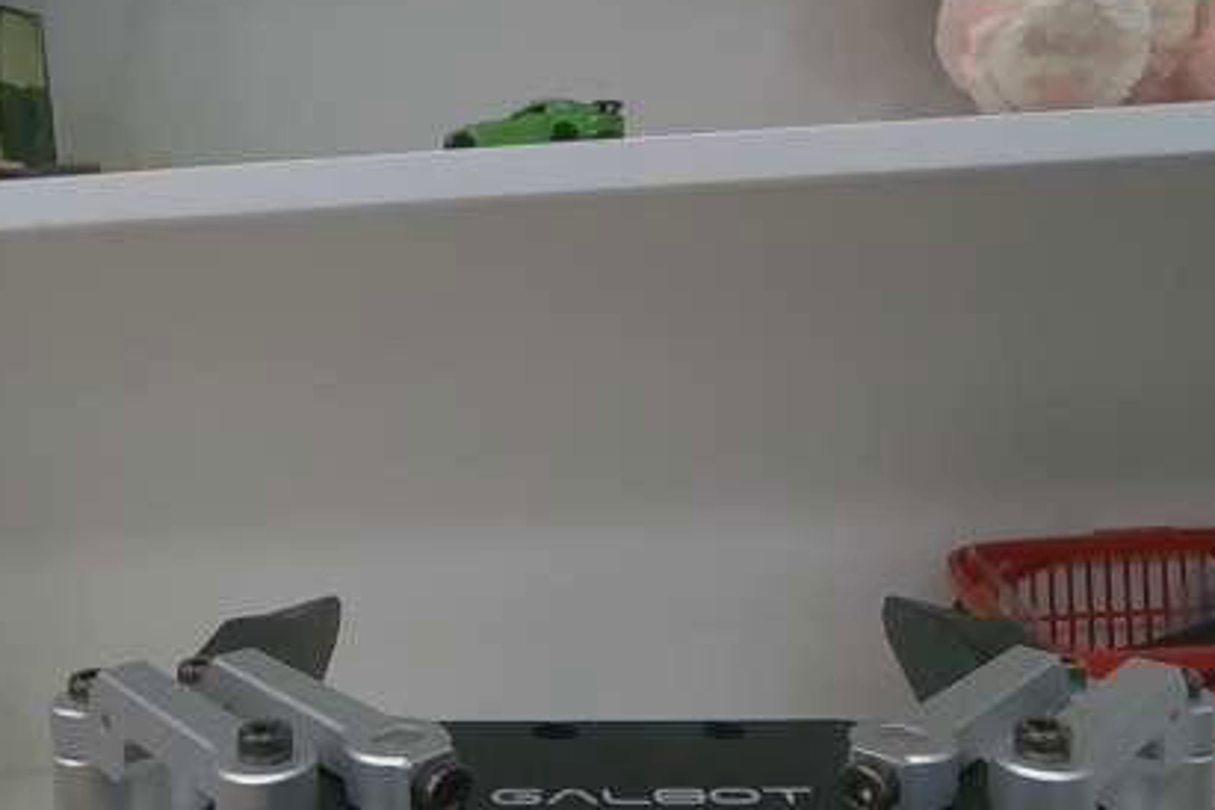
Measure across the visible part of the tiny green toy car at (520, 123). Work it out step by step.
Actual size ≈ 7.3 cm
Edge pixels: (461, 128), (623, 115)
Size in pixels = sqrt((623 - 461)^2 + (128 - 115)^2) = 163 px
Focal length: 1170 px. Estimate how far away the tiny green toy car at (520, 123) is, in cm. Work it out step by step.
Depth = focal length * actual size / size in pixels = 1170 * 7.3 / 163 = 52.4 cm
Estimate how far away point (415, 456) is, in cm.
68.2
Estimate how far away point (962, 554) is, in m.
0.651
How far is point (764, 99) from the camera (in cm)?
65.5
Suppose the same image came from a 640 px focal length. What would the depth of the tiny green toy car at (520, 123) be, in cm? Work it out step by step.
Depth = focal length * actual size / size in pixels = 640 * 7.3 / 163 = 28.7 cm
